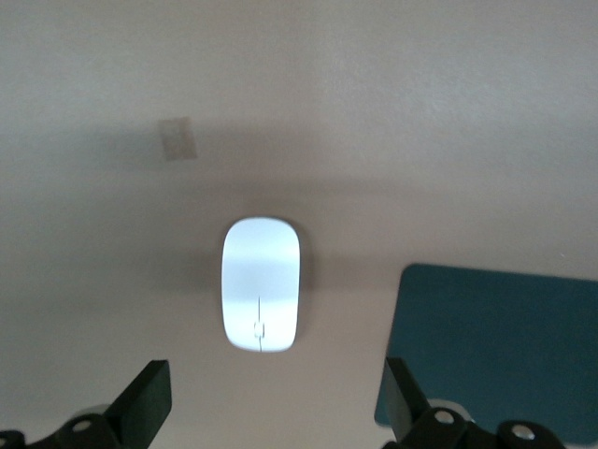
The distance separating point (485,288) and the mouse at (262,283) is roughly 0.177 m.
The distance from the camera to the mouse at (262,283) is 0.274 m.
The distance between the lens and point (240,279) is 0.273 m.
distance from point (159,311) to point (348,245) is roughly 0.167 m
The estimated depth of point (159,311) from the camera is 0.302 m.
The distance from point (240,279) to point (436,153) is 0.170 m.
